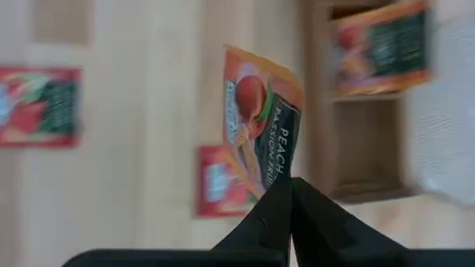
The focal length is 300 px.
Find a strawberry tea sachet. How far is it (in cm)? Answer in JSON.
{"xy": [27, 96], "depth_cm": 23.4}
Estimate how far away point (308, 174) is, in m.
0.282
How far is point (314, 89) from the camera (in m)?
0.255
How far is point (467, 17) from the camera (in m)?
0.306
